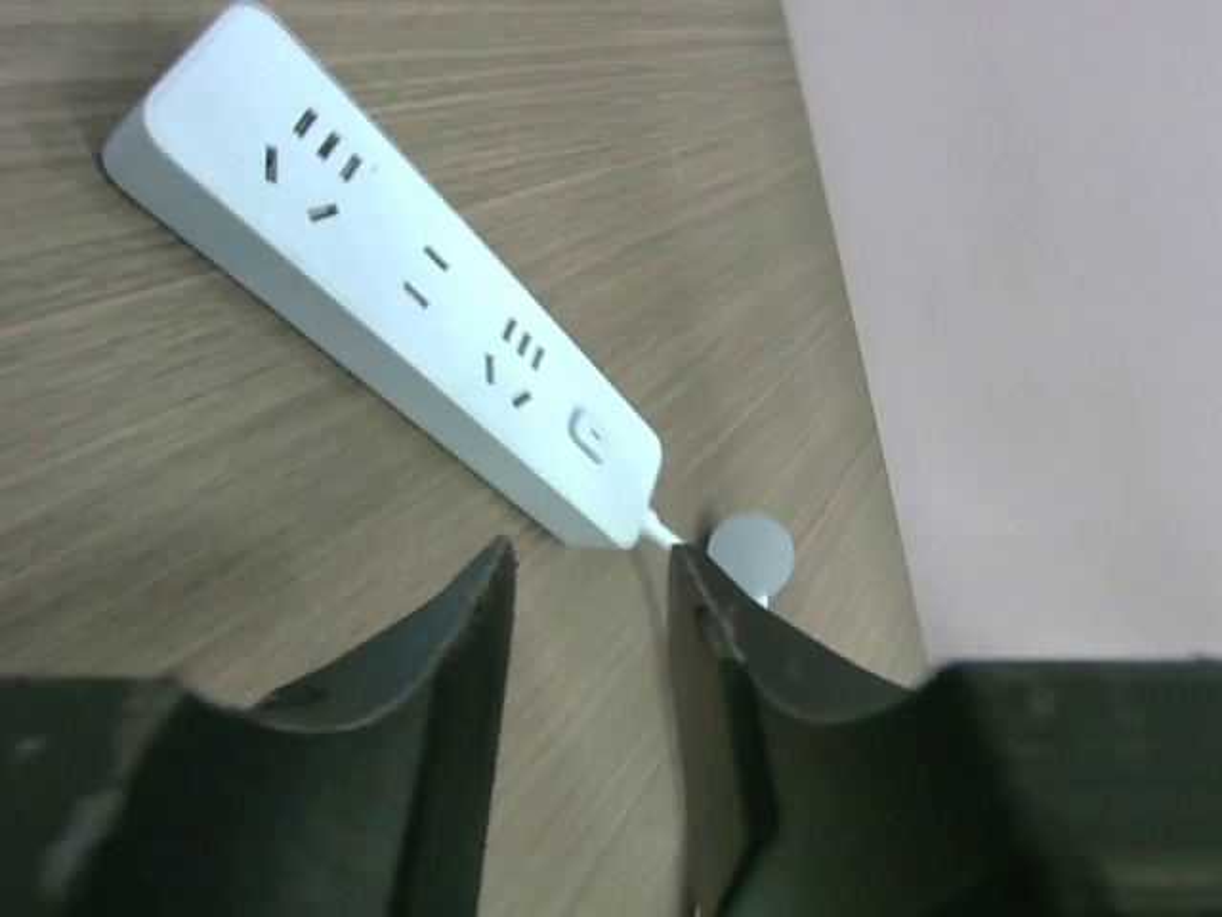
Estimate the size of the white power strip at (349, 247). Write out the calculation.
Real size ≈ 19.6 cm
Opposite edges: (167, 74), (655, 539)
Size in the image = sqrt((655 - 167)^2 + (539 - 74)^2) = 674 px
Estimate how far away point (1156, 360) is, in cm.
46.1
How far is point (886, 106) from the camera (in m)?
0.483
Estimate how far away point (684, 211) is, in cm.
33.9
